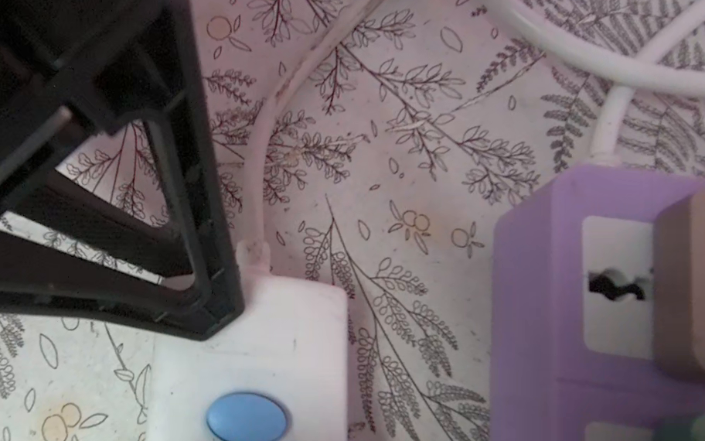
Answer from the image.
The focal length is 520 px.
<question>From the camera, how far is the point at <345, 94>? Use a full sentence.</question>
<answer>The point at <345, 94> has a depth from the camera of 19.4 cm.</answer>
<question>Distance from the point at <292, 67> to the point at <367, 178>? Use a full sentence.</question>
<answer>The estimated distance from the point at <292, 67> to the point at <367, 178> is 4.5 cm.</answer>
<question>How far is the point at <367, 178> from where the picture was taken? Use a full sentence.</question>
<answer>The point at <367, 178> is at a depth of 18.5 cm.</answer>
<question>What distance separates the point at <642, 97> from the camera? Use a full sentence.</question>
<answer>The estimated depth of the point at <642, 97> from the camera is 21.7 cm.</answer>
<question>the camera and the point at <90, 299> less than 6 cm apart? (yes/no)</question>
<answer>No</answer>
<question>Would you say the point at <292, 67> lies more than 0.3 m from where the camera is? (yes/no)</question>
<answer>No</answer>
